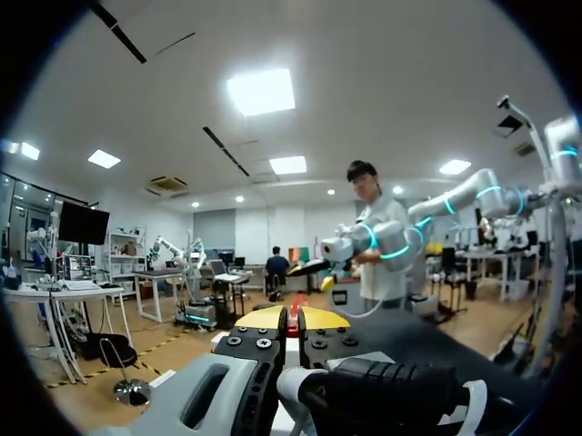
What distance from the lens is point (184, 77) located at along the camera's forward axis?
117.6 cm

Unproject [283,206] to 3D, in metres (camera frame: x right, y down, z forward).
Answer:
(-0.340, -0.508, 5.410)

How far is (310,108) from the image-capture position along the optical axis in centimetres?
193.3

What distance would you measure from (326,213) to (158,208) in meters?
4.841

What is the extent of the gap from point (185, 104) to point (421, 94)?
2627 mm

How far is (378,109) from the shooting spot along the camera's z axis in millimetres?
1872

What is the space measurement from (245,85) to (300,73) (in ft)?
1.741

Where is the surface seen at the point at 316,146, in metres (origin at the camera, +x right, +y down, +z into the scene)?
(0.334, -1.213, 2.812)

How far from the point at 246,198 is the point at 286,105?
330.2 cm

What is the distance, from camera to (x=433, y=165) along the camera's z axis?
128.33 inches

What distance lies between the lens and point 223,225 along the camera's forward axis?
5.565 meters

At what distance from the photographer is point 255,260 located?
532.3cm

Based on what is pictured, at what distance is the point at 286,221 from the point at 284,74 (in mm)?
4199

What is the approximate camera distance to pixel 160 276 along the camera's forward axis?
7.533 feet

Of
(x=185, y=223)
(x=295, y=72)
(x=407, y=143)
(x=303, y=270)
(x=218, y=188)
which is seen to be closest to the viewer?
(x=303, y=270)

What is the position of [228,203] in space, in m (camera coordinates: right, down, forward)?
(-1.849, -0.577, 5.115)

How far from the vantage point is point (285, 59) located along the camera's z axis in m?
1.217

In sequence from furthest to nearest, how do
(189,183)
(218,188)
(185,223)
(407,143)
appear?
(185,223), (218,188), (189,183), (407,143)

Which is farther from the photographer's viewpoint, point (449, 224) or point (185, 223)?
point (185, 223)

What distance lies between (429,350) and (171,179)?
4.376 m

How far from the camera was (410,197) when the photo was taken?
5023 mm

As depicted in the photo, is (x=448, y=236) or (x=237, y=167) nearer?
(x=237, y=167)

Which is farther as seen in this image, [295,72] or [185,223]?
[185,223]
